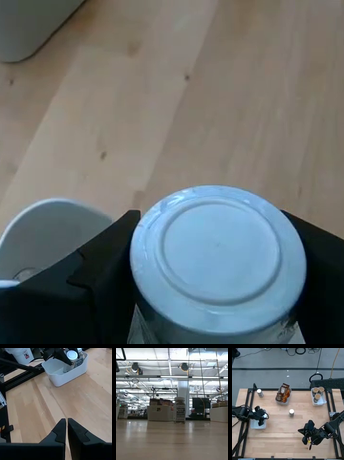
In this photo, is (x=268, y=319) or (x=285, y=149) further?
(x=285, y=149)

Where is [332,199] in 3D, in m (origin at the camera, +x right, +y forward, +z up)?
(0.103, 0.197, -0.017)

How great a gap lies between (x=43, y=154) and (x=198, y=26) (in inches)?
6.10

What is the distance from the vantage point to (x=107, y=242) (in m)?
0.080

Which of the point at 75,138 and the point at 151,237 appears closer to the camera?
the point at 151,237

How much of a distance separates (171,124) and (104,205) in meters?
0.073

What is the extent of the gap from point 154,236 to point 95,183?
14.5cm

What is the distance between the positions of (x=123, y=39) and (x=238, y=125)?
0.384 feet

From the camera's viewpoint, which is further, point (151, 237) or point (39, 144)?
point (39, 144)

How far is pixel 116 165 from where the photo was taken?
21.5cm

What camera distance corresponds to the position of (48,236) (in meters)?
0.128

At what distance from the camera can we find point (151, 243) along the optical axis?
0.246ft

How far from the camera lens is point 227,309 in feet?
0.212

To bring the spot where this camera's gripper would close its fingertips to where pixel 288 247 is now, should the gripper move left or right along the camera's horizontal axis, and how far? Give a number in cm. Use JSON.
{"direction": "right", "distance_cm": 1.7}

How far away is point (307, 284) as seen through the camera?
0.258ft

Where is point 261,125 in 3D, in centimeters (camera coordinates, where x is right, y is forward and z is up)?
(6.2, 21.6, 3.2)

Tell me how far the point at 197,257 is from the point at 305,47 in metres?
0.220

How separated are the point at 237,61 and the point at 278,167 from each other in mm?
88

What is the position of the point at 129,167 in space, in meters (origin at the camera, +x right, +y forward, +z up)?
(-0.029, 0.213, 0.003)

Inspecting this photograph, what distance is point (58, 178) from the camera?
215 millimetres

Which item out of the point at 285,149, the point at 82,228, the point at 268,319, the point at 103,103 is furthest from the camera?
the point at 103,103

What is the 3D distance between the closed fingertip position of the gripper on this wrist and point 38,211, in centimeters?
6.7

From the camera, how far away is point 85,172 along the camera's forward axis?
21.5 centimetres

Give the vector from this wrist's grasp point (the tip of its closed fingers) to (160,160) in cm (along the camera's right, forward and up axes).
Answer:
(-1.9, 10.4, 2.8)

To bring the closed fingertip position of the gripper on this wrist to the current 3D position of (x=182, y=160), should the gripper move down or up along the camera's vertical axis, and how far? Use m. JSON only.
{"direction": "up", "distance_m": 0.028}

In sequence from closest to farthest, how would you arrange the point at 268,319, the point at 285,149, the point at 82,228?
the point at 268,319 → the point at 82,228 → the point at 285,149

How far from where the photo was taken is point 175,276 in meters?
0.068
